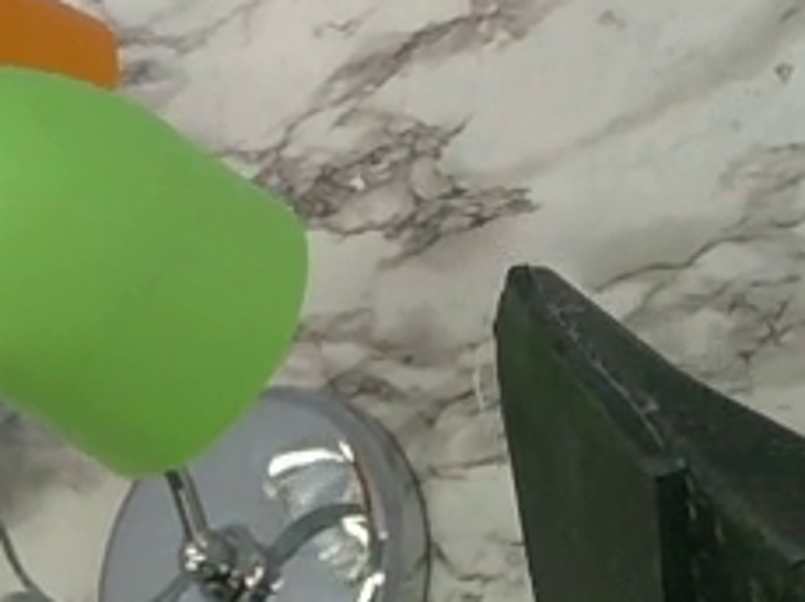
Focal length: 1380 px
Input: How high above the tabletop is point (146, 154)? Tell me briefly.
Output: Relative to the tabletop, the height of point (146, 154) is 22.8 cm.
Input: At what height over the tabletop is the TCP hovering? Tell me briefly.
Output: To bring its tips level with the tabletop, the hand must descend 32.1 cm.
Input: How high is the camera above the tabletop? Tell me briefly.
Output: The camera is 42.6 cm above the tabletop.
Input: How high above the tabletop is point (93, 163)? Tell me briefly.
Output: Point (93, 163) is 24.1 cm above the tabletop.
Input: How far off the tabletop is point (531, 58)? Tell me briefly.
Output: Point (531, 58) is 0.0 cm above the tabletop.
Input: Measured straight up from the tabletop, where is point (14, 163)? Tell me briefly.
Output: Measured up from the tabletop, point (14, 163) is at 25.6 cm.
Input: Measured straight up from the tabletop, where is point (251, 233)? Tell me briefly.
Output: Relative to the tabletop, the height of point (251, 233) is 19.7 cm.
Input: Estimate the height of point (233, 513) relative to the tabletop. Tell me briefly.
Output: Point (233, 513) is 2.5 cm above the tabletop.
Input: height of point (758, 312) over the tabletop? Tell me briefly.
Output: Measured up from the tabletop, point (758, 312) is at 0.0 cm.
